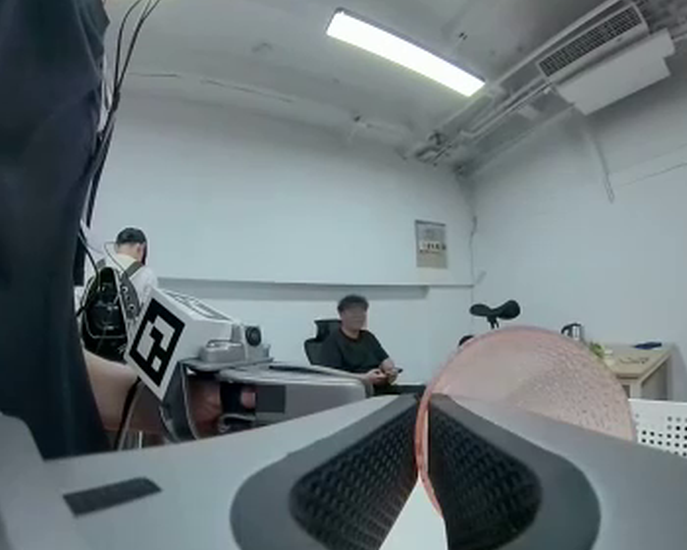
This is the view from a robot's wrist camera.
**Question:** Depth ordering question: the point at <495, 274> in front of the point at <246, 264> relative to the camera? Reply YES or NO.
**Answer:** NO.

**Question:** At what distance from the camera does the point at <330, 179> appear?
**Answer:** Approximately 9.5 feet.

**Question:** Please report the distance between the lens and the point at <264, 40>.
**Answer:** Approximately 6.6 feet.

